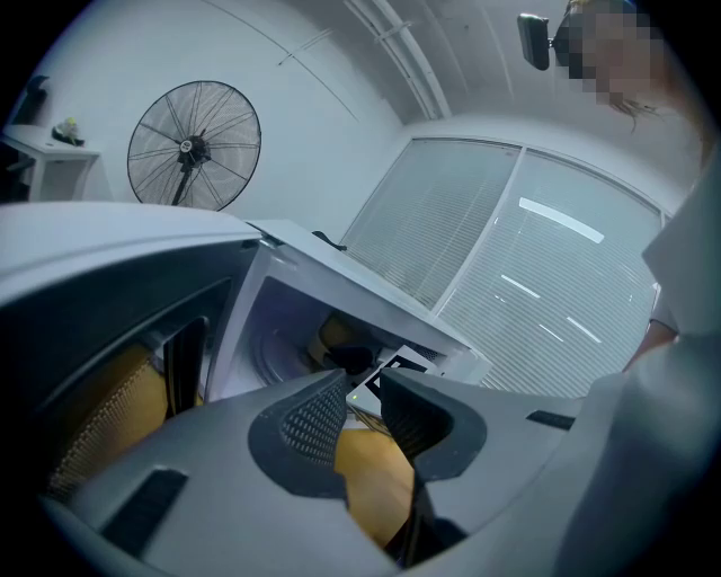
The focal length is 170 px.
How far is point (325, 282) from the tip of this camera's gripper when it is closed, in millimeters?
76

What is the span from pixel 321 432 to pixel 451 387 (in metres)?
0.073

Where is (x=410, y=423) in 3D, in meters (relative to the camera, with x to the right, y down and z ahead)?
(0.025, 0.068, 0.070)

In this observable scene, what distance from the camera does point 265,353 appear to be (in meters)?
0.257

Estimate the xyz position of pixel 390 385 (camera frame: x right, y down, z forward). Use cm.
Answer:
(1.6, 5.6, 8.7)

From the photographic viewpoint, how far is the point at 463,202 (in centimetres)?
97.3

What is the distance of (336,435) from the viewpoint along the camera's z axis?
0.292 ft

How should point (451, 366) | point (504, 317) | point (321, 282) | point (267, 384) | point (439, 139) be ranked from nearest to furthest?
point (321, 282), point (267, 384), point (451, 366), point (504, 317), point (439, 139)

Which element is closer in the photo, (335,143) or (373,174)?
(335,143)

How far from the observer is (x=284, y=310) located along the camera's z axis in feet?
1.209

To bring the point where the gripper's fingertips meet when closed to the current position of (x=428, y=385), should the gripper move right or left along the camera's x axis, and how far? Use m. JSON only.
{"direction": "right", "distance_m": 0.024}

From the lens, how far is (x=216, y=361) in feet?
0.415

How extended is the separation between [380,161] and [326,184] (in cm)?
63.5

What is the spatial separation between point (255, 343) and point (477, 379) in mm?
410

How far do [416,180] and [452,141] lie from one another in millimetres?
558

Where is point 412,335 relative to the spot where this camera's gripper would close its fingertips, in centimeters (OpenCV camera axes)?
(5.6, 0.6, 9.1)

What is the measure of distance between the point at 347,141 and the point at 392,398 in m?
1.856

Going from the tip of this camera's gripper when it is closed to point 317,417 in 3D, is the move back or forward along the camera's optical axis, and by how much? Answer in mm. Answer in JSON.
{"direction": "back", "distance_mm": 35}

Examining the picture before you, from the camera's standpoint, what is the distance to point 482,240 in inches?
32.85

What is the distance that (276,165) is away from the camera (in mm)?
1106

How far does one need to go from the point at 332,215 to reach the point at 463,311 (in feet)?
4.317

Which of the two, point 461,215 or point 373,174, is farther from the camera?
point 373,174

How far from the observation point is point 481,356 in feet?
0.854

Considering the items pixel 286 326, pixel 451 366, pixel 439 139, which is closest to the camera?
pixel 451 366

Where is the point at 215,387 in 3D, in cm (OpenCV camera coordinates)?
(-16.4, 11.3, 14.0)

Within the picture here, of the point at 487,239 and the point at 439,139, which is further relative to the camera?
the point at 439,139

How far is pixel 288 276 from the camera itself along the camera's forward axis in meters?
0.131
